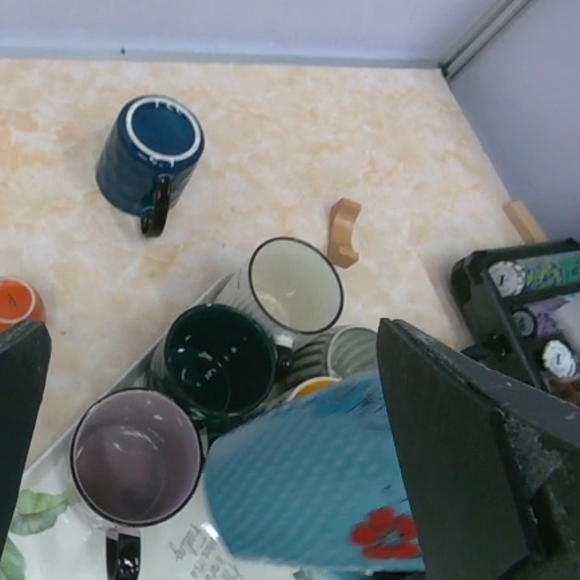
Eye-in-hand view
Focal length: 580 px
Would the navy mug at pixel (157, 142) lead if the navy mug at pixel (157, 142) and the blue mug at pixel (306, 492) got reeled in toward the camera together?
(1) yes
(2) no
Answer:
(2) no
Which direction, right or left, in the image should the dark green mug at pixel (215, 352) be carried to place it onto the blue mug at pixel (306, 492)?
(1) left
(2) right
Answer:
(2) right
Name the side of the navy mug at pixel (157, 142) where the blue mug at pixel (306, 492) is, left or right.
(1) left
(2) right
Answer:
(2) right
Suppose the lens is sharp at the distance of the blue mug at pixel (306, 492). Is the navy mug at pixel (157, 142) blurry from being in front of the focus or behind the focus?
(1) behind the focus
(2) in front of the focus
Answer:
(1) behind the focus
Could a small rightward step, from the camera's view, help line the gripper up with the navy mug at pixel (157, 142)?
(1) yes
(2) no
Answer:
(2) no
